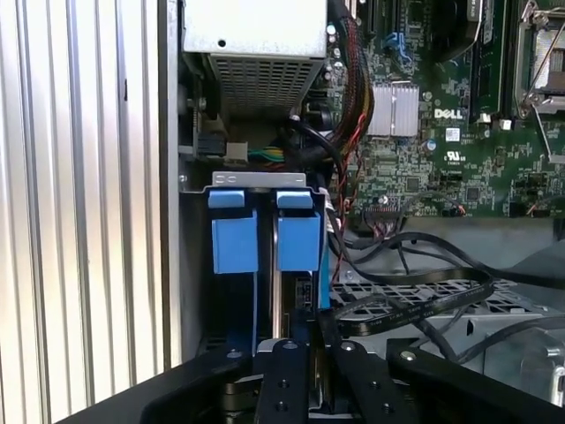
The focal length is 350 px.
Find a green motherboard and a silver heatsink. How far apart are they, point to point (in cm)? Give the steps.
Green motherboard: pixel (467, 169), depth: about 31.7 cm
Silver heatsink: pixel (392, 109), depth: about 30.0 cm
Gap across the image: about 8.9 cm
Depth gap = 31.7 - 30.0 = 1.7 cm
Distance = sqrt(gap across the image^2 + depth gap^2) = sqrt(8.9^2 + 1.7^2) = 9.1 cm
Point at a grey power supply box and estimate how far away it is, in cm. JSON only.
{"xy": [256, 52], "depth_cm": 15.0}
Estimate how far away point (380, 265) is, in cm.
32.9
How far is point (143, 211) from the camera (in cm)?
30.8
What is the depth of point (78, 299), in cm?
30.6
